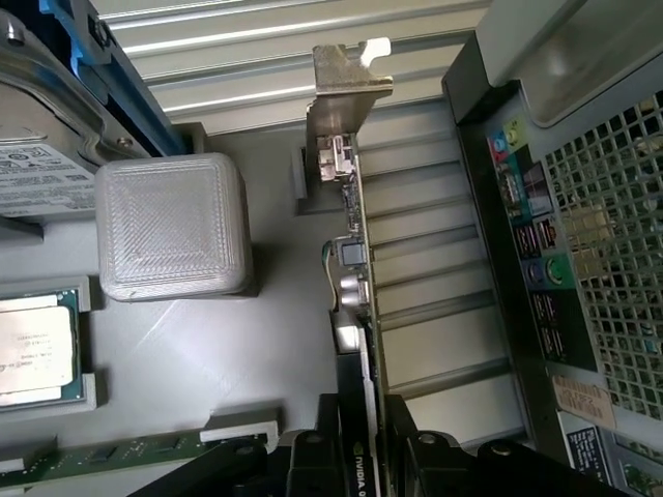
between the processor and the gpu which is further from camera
processor
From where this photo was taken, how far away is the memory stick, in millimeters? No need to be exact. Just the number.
191
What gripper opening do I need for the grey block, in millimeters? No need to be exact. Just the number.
29
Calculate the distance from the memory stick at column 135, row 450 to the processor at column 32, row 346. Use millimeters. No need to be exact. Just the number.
69
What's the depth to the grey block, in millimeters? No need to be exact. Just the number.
78
